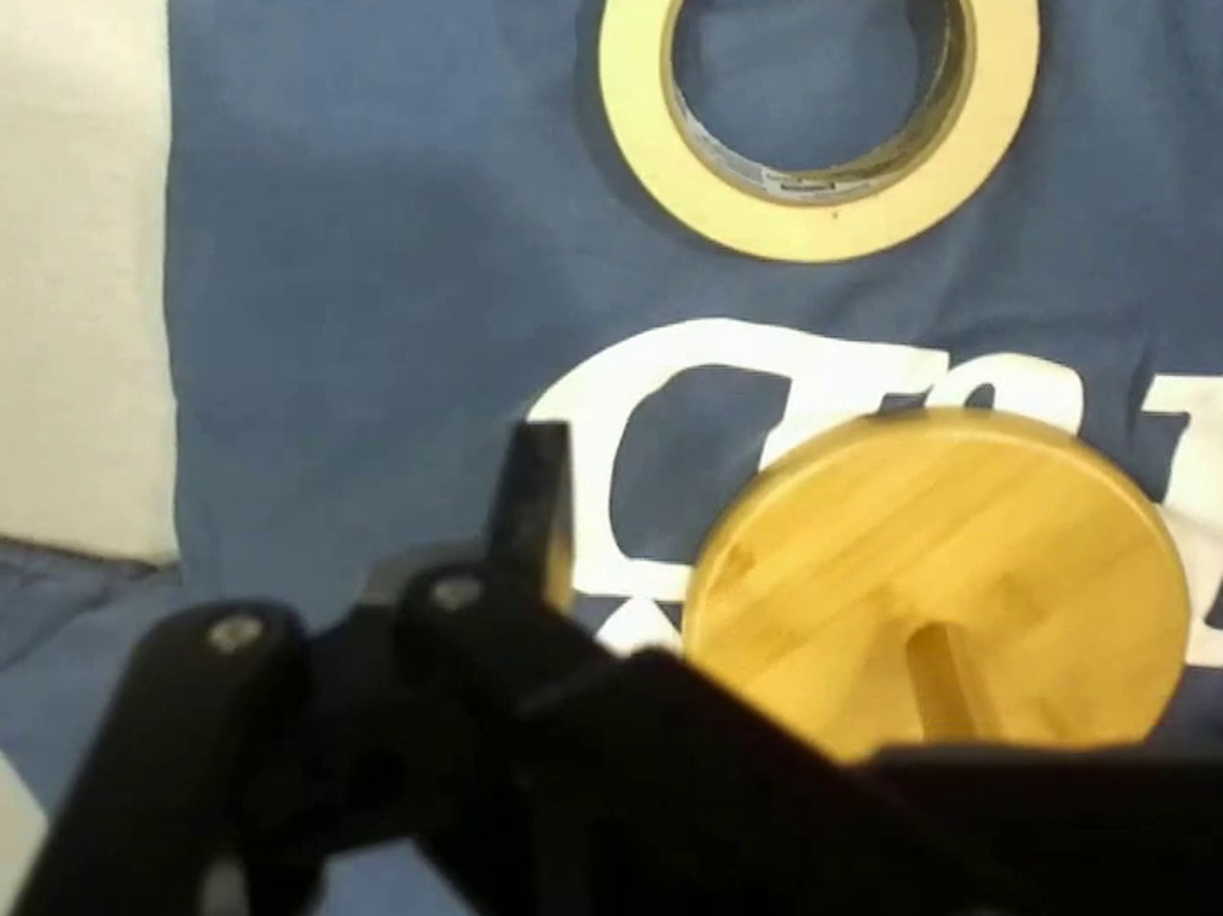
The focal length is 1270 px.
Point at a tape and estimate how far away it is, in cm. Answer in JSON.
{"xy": [854, 206], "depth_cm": 37.0}
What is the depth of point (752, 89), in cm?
37.1
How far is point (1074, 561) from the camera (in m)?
0.421
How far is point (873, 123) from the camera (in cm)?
37.6
